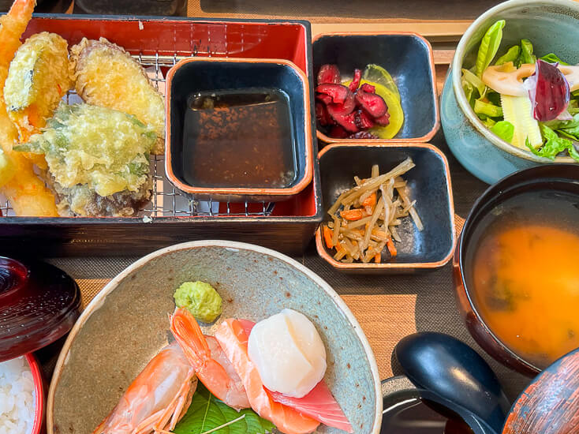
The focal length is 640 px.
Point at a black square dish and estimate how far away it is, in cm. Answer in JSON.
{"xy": [232, 83], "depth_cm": 37.6}
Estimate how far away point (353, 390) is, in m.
0.321
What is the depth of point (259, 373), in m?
0.329
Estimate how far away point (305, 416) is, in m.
0.333
